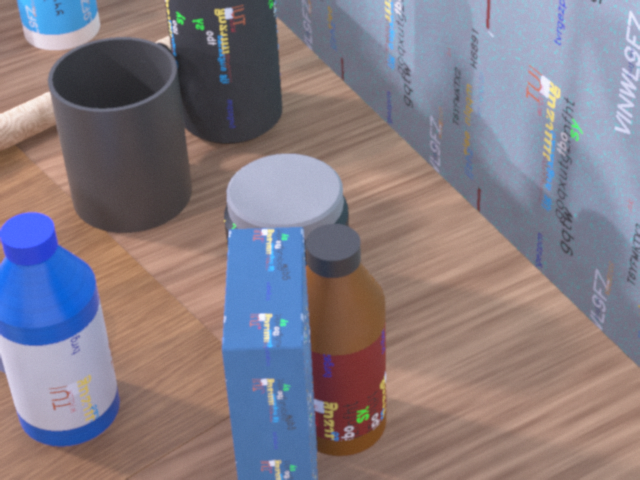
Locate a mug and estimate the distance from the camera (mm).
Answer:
(126, 144), 937 mm

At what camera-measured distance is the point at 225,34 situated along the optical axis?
0.99 metres

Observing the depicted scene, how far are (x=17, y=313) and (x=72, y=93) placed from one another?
10.13 inches

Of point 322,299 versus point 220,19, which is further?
point 220,19

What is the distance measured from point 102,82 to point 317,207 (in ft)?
0.76

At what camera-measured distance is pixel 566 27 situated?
0.99 metres

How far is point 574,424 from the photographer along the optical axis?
84.3cm

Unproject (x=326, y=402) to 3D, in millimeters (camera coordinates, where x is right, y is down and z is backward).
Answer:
(4, 94, -800)

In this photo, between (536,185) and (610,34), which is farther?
(536,185)

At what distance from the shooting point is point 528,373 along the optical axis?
34.46 inches

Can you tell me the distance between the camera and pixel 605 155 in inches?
39.42

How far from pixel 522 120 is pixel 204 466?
0.41m

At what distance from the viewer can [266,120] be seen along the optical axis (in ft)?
3.46

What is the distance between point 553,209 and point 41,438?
458 mm

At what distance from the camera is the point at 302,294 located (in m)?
0.67

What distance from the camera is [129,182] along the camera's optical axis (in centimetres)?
95.8

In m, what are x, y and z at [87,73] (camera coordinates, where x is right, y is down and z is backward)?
(-0.166, -0.119, -0.989)

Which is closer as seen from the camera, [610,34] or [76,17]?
[610,34]

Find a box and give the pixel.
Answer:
[269, 355]
